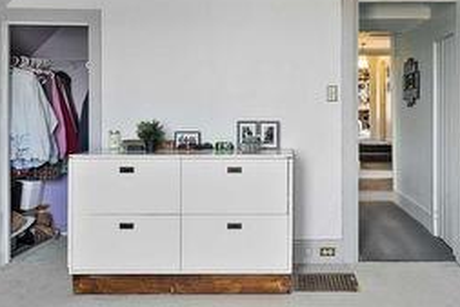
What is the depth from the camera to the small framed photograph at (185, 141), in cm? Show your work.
Opposite edges: (173, 140), (201, 140)
Physical size across the view ≈ 20.5 cm
Apparent size = 201 - 173 = 28 px
Focal length ≈ 550 px
Distance = focal length * physical size / apparent size = 550 * 20.5 / 28 = 402.7 cm
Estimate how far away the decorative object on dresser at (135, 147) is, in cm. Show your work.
Opposite edges: (120, 146), (145, 146)
Physical size across the view ≈ 16.5 cm
Apparent size = 145 - 120 = 25 px
Distance = focal length * physical size / apparent size = 550 * 16.5 / 25 = 363.0 cm
